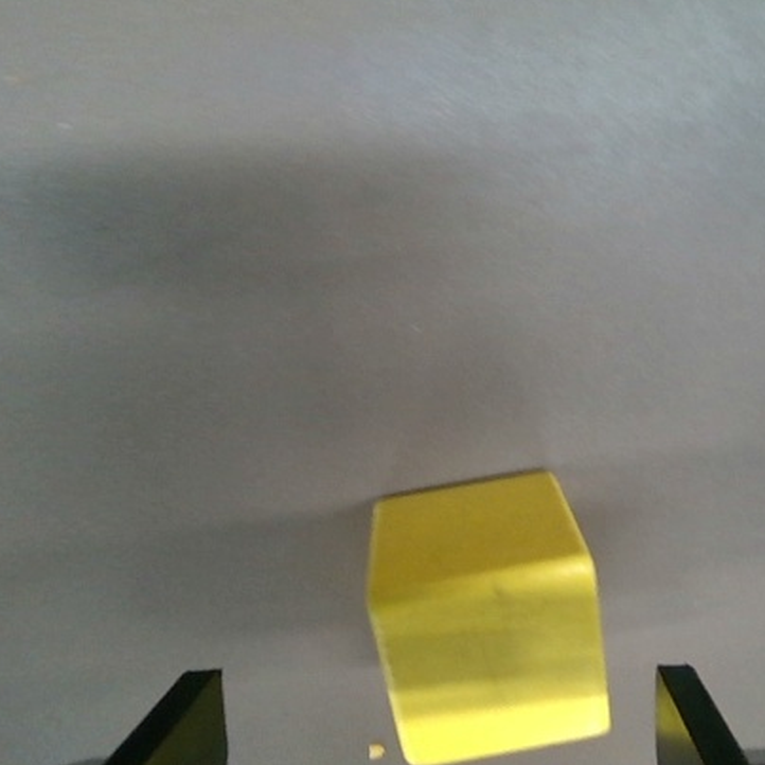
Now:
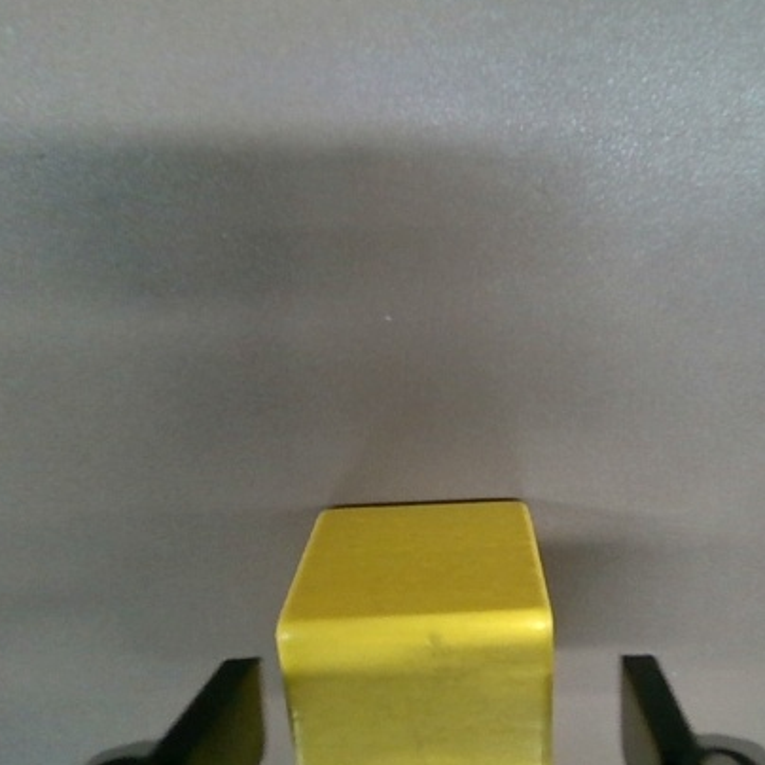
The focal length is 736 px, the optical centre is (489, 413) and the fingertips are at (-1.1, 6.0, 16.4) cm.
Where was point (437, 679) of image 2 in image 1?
[504, 624]
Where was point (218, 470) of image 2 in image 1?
[279, 477]
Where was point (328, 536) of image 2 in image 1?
[389, 520]
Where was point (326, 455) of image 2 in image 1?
[372, 454]
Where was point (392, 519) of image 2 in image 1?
[440, 499]
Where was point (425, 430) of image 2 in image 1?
[457, 420]
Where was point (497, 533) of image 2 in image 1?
[532, 498]
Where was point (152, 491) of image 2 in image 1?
[221, 501]
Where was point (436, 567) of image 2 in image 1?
[486, 533]
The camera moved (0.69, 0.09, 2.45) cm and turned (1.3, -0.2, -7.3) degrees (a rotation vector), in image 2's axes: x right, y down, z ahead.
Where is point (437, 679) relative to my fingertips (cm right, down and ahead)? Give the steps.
Match in image 1: (504, 624)
Lens distortion: small
Without the rotation = (504, 624) rotated by (-1.3, 0.2, 7.3) degrees = (478, 643)
Shift in x = 478 - 437 = 41 px
Pixels from centre = 478 - 489 = -11 px
Depth = (focal length · move right - pixels from centre · move ahead) / shift = (736 · 0.69 - (-11) · 2.45) / 41 = (507.84 - (-26.95)) / 41 = 534.79 / 41 = 13.0 cm
Right of the camera = (x - centre x) · depth / focal length = (437 - 489) · 13.0 / 736 = -0.9 cm
Down from the camera = (y - centre y) · depth / focal length = (679 - 413) · 13.0 / 736 = 4.7 cm
Offset = (right, down, depth) - fingertips = (-0.9, 4.7, 13.0) - (-1.1, 6.0, 16.4) = (0.2, -1.3, -3.4) cm
Between the fingers? maybe
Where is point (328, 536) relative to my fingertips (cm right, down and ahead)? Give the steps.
Match in image 1: (389, 520)
Lens distortion: small
Without the rotation = (389, 520) rotated by (-1.3, 0.2, 7.3) degrees = (377, 524)
Shift in x = 377 - 328 = 49 px
Pixels from centre = 377 - 489 = -112 px
Depth = (focal length · move right - pixels from centre · move ahead) / shift = (736 · 0.69 - (-112) · 2.45) / 49 = (507.84 - (-274.4)) / 49 = 782.24 / 49 = 16.0 cm
Right of the camera = (x - centre x) · depth / focal length = (328 - 489) · 16.0 / 736 = -3.5 cm
Down from the camera = (y - centre y) · depth / focal length = (536 - 413) · 16.0 / 736 = 2.7 cm
Offset = (right, down, depth) - fingertips = (-3.5, 2.7, 16.0) - (-1.1, 6.0, 16.4) = (-2.4, -3.3, -0.4) cm
Between the fingers? no
